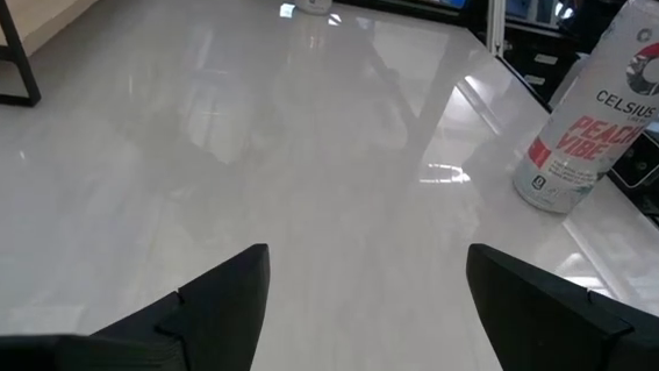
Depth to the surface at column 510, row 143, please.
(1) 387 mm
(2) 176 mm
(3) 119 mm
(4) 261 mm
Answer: (1) 387 mm
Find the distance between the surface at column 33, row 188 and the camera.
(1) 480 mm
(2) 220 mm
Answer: (2) 220 mm
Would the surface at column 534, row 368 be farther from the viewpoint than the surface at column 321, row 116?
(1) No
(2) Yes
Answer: (1) No
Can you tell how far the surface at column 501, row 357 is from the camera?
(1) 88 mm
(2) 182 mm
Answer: (1) 88 mm
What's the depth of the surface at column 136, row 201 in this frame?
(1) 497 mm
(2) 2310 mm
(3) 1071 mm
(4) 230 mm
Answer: (4) 230 mm
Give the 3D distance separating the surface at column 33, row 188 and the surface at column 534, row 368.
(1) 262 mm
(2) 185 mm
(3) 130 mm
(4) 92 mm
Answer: (1) 262 mm
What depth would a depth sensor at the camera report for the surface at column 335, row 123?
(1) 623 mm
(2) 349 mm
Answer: (2) 349 mm
